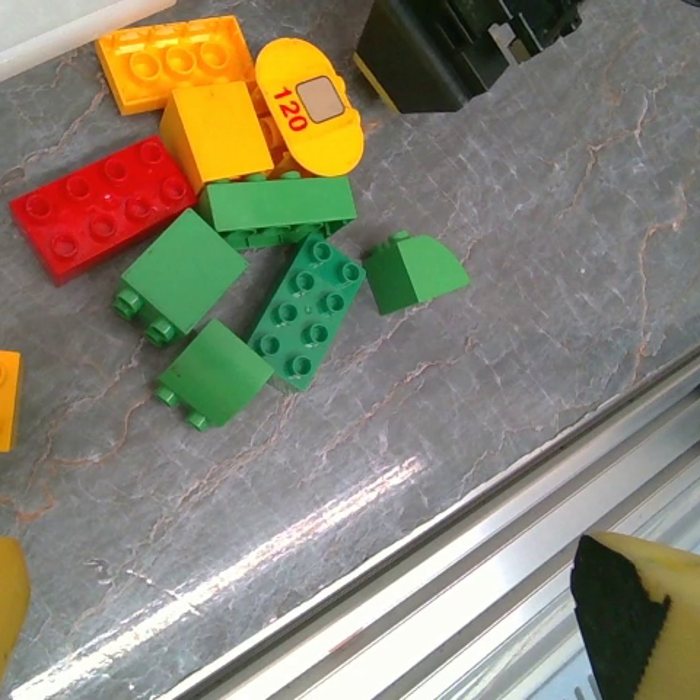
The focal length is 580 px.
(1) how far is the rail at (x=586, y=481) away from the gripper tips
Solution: Approx. 11 inches.
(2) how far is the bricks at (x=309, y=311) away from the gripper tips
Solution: Approx. 6 inches.
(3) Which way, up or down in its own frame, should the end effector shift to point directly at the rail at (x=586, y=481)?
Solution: Down.
